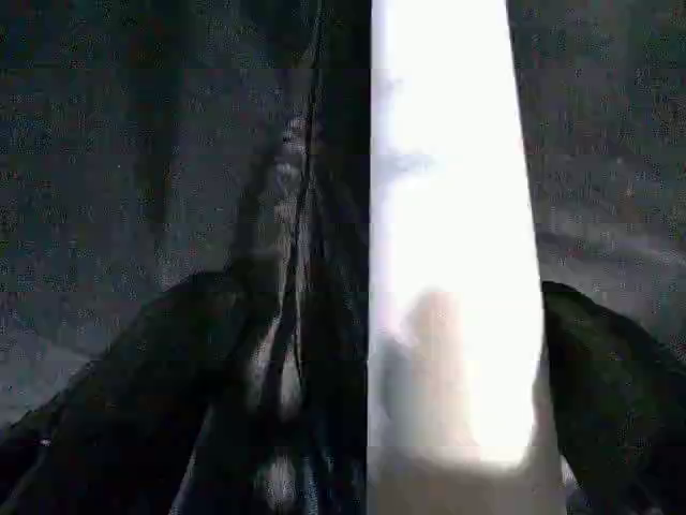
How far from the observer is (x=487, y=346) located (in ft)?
0.238

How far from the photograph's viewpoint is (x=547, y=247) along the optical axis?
0.134 metres

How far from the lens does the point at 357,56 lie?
14.1 centimetres

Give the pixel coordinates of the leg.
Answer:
(450, 215)

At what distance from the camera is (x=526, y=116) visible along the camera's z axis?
141 mm
